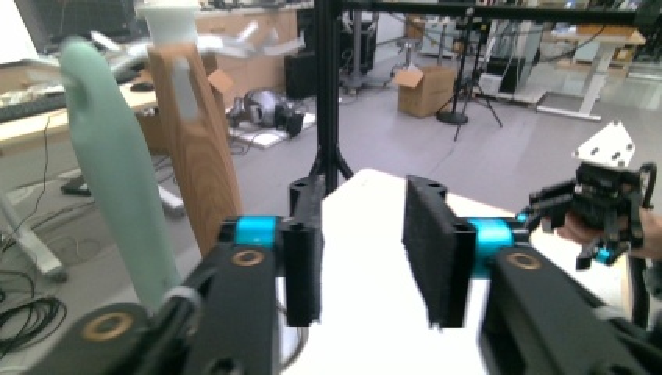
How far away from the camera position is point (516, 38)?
327.2 cm

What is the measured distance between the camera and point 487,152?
240.0 centimetres

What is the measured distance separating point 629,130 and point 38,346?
3.934 metres

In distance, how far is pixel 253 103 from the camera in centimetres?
260.3

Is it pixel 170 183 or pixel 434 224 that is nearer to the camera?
pixel 434 224

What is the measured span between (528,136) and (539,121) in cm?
43.3

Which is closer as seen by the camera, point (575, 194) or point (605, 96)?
point (575, 194)

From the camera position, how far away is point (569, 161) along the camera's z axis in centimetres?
227.3

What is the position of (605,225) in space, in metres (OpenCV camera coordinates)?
(0.321, 0.047, 0.392)

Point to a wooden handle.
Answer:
[194,141]

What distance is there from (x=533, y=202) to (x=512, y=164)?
2028 millimetres

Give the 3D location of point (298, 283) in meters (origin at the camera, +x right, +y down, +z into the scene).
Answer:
(-0.007, 0.023, 0.080)

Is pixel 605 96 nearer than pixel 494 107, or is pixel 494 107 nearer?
pixel 494 107

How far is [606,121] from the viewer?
9.615ft

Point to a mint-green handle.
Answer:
(117, 180)

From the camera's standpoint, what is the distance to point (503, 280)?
64mm

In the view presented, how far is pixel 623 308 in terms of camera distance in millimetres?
536

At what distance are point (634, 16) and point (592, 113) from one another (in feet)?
9.141

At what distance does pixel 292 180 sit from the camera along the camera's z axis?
2059 millimetres
